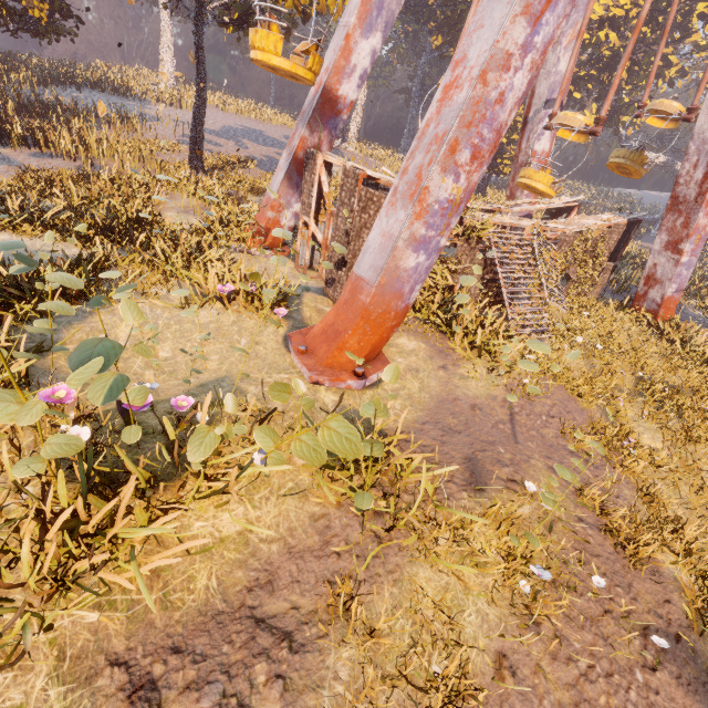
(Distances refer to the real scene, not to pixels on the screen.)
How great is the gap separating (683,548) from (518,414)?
11.4 feet

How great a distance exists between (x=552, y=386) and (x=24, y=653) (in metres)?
10.5

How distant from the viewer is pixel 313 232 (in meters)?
12.3

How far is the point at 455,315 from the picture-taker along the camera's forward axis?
1085 cm

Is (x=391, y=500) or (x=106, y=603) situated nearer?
(x=106, y=603)

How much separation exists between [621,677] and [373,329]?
6.46 m

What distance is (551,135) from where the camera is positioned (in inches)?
663

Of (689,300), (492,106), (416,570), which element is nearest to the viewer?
(416,570)

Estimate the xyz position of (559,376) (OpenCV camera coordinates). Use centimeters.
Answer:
(570, 63, 983)

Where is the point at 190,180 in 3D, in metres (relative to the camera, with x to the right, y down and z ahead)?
(-8.28, -8.78, 17.95)

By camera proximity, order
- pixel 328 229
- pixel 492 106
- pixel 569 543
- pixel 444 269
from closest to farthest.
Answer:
pixel 569 543, pixel 492 106, pixel 444 269, pixel 328 229

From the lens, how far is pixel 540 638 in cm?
431

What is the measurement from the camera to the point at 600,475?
754 cm

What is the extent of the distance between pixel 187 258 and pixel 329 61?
27.1ft

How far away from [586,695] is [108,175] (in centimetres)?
2039

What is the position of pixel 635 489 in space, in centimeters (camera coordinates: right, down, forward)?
(591, 285, 743)

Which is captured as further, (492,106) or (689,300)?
(689,300)

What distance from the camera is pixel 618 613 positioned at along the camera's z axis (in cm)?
479

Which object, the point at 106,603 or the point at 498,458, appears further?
the point at 498,458

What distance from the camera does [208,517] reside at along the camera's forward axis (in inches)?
193

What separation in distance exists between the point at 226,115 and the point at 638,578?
163 feet

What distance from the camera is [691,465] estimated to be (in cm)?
823

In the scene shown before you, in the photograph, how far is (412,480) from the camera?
5.04 meters
